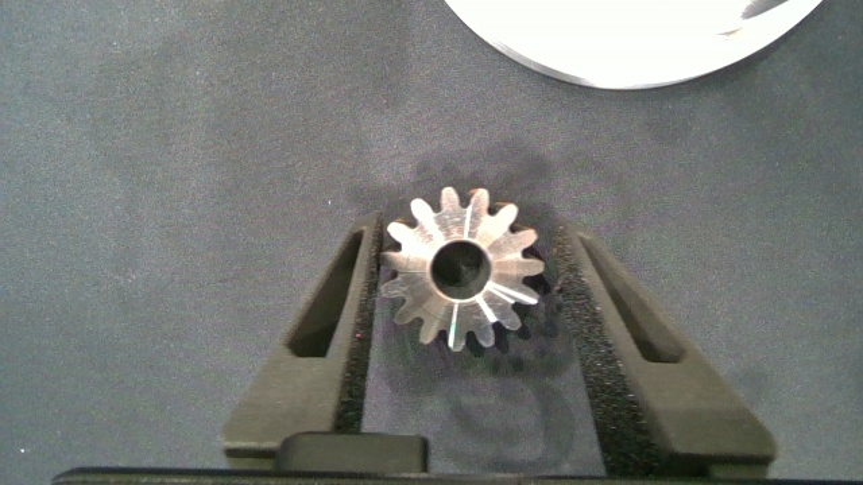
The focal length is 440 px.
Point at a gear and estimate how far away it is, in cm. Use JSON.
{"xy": [460, 263], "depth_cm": 12.2}
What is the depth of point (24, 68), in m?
0.127
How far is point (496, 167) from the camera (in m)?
0.133
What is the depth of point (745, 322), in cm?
13.9
